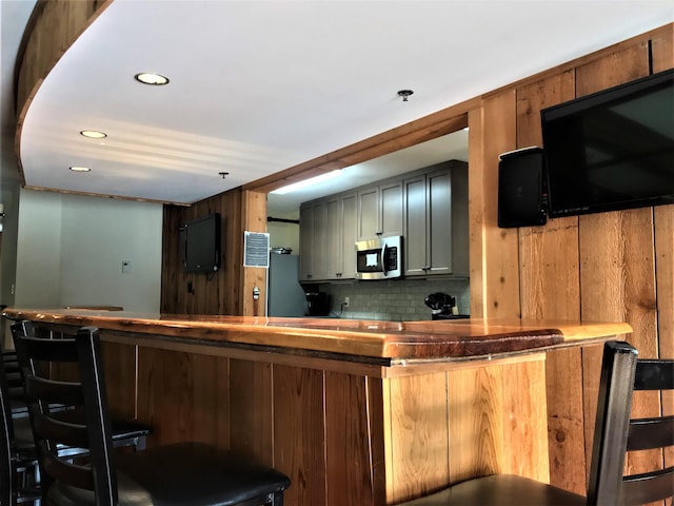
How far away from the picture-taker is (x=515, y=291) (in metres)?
2.64

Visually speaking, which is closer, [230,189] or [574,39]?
[574,39]

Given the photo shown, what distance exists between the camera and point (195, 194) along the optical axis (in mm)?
5652

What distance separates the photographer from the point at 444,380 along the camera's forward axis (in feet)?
3.86

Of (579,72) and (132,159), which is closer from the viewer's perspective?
(579,72)

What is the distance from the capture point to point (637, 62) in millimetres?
2219

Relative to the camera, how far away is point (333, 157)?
13.1 ft

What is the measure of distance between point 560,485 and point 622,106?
167cm

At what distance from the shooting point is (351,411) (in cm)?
114

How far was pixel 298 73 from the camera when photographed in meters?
2.56

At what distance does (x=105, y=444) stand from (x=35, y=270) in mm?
5745

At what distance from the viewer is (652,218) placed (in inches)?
84.1

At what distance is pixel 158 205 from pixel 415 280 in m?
3.57

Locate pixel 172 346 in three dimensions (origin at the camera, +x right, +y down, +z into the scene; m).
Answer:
(-0.45, 0.25, 1.42)

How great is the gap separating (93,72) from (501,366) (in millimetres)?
2292

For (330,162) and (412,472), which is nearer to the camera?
(412,472)

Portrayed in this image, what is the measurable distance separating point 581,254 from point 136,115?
258cm

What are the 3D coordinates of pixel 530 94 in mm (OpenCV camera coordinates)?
(960, -788, 2621)

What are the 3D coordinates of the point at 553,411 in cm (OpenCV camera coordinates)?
(100, 73, 243)

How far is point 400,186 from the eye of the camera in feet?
16.4

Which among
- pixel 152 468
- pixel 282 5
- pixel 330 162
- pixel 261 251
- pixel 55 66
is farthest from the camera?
pixel 261 251

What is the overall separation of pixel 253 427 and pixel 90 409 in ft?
1.86

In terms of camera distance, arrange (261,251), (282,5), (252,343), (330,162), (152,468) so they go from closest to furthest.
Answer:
(252,343) < (152,468) < (282,5) < (330,162) < (261,251)
